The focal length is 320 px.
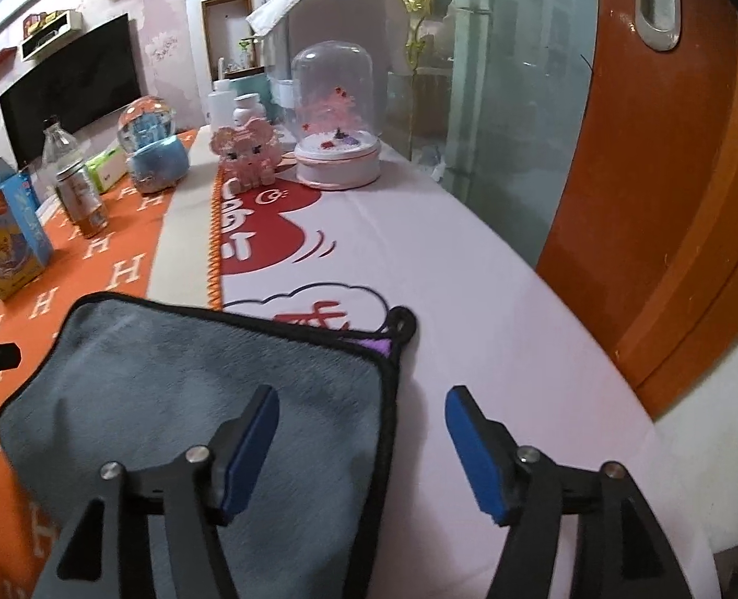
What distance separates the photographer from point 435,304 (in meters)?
0.230

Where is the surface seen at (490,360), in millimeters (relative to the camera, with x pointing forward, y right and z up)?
(196, 79, -39)

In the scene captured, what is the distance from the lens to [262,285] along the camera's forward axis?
0.806 feet

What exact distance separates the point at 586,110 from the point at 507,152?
0.264m

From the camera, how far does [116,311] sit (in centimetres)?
21.3

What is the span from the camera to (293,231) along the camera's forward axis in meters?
0.298

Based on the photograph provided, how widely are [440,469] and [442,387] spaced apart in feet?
0.167

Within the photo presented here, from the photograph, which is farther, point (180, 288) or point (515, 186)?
point (515, 186)

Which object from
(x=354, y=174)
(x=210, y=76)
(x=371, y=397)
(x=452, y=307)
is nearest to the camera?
(x=371, y=397)

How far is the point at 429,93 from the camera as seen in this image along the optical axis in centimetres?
44.0

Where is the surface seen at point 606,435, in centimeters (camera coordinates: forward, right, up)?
(15.0, 15.4, -8.6)

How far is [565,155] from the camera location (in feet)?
1.003

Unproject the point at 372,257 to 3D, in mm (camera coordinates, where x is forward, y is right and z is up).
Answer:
(269, 3, 35)

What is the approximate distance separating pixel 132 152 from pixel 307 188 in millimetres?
303

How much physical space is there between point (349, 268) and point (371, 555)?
205 millimetres

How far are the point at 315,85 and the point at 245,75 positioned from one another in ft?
1.164

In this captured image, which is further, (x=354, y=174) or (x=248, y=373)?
(x=354, y=174)

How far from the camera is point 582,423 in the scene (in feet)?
0.520

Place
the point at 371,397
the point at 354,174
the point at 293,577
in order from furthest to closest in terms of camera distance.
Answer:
the point at 354,174 > the point at 371,397 > the point at 293,577

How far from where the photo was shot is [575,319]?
21.8cm

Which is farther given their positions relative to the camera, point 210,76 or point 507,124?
point 210,76

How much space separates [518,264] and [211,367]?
0.258 m

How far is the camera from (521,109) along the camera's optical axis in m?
0.368
